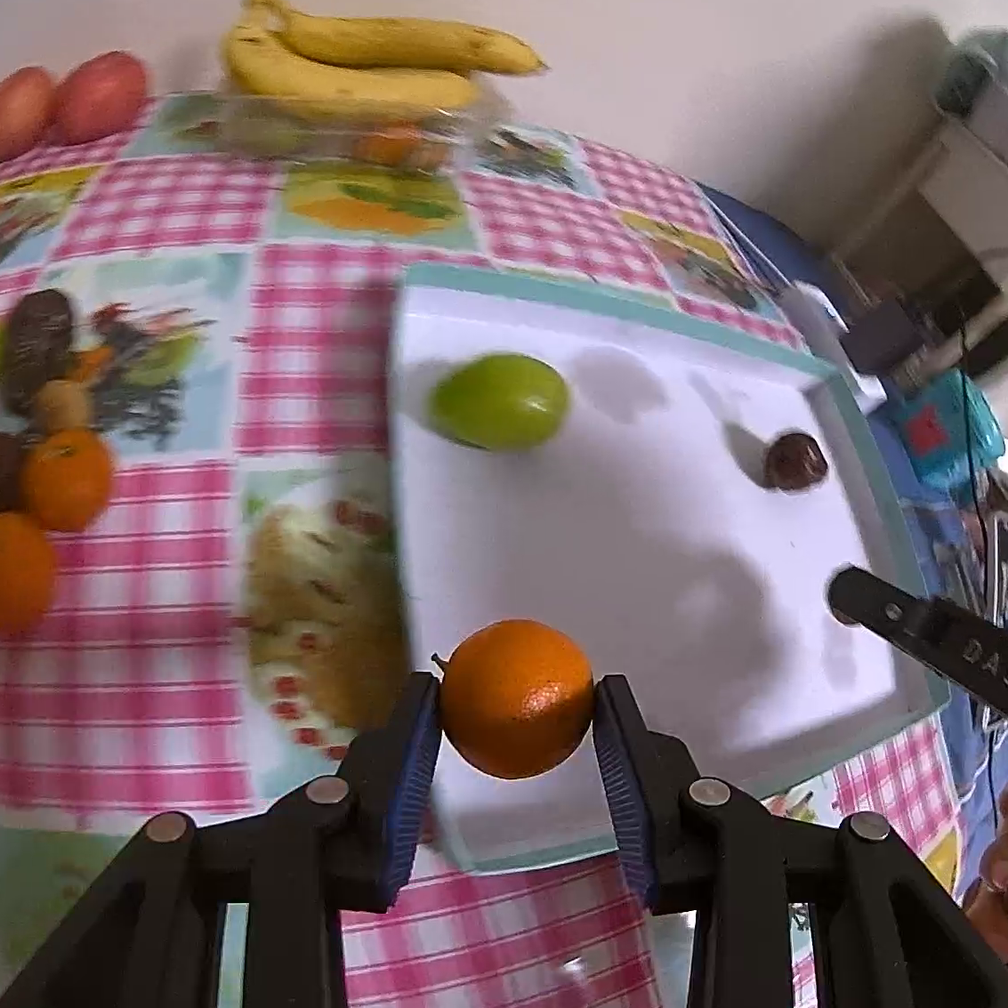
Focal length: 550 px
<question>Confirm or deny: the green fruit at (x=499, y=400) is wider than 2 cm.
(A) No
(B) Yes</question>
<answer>B</answer>
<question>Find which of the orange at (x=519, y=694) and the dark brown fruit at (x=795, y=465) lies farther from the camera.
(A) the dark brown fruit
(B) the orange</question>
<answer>A</answer>
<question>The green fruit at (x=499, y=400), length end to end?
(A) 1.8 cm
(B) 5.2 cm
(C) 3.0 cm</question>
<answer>B</answer>
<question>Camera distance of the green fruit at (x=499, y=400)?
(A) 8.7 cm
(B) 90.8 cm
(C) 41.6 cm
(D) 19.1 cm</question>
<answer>D</answer>
